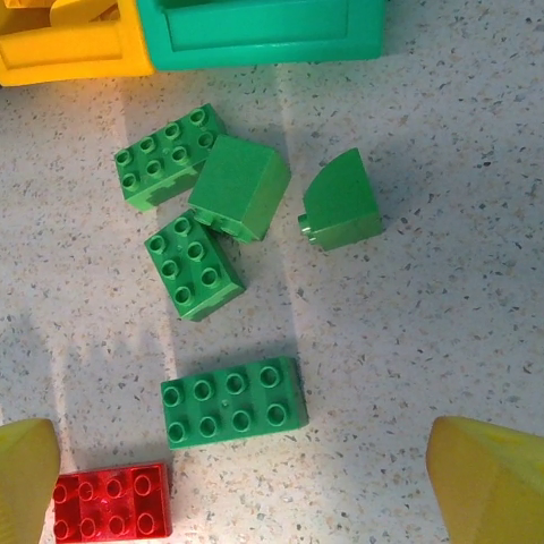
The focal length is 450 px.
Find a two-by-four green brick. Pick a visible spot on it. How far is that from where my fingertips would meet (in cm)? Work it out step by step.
Where the fingertips would meet: pixel (241, 441), depth ≈ 9.3 cm
Two-by-four green brick: pixel (252, 399), depth ≈ 19.6 cm
Forward = object depth - fingertip depth = 19.6 - 9.3 = 10.3 cm
Right of the fingertips ≈ 0.6 cm
Down from the fingertips ≈ 2.0 cm
Distance = sqrt(forward^2 + right^2 + down^2) = sqrt(10.3^2 + 0.6^2 + 2.0^2) = 10.5 cm
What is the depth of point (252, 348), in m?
0.221
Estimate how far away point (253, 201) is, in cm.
20.5
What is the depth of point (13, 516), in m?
0.076
